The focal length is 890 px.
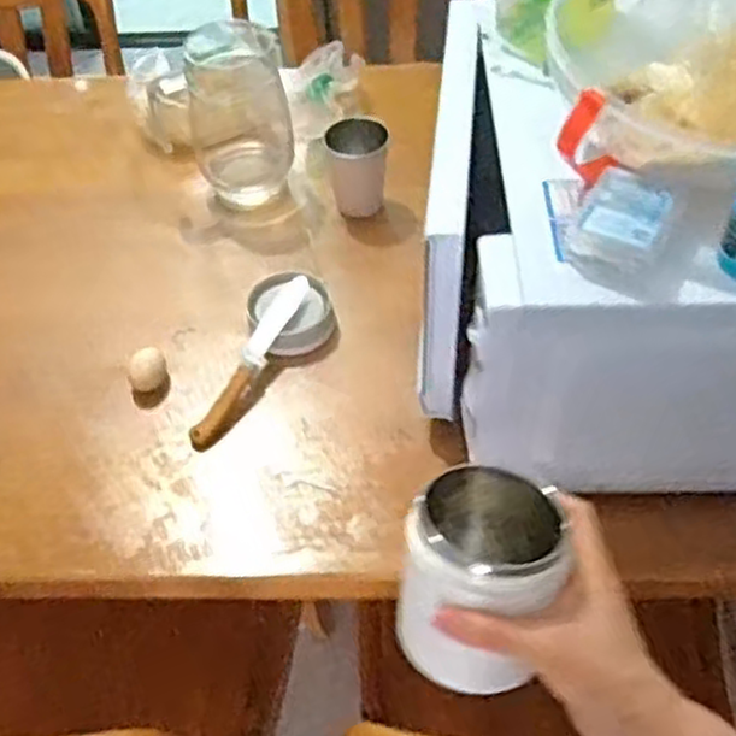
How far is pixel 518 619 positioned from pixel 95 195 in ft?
2.781

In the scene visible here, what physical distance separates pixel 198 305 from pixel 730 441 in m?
0.566

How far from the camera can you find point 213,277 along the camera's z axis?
3.396 feet

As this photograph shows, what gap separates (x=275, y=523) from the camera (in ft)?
2.761

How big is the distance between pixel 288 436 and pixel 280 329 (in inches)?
4.55

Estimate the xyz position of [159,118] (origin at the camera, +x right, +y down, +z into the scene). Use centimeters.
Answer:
(-25.6, -30.6, 107.7)

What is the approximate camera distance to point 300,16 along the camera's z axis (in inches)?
61.08

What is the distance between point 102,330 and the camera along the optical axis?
3.223 feet

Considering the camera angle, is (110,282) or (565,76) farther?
(110,282)

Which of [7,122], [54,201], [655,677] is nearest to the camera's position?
[655,677]

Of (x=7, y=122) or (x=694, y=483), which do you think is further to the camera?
(x=7, y=122)

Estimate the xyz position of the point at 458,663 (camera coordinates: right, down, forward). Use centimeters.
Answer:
(5.2, 17.3, 53.3)

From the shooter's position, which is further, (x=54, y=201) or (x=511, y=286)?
(x=54, y=201)

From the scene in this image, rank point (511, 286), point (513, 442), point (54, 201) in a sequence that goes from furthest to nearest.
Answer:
point (54, 201)
point (513, 442)
point (511, 286)

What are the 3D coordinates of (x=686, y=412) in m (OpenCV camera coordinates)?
(0.263, 0.036, 0.759)

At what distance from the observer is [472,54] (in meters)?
0.853

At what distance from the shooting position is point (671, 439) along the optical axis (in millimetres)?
783

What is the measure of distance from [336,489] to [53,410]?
1.016 ft

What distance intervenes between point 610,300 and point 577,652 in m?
0.268

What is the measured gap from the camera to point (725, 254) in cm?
65.5

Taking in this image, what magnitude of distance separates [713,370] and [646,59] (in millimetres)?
258

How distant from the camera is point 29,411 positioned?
3.006 feet

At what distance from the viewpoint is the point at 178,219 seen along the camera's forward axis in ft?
3.589
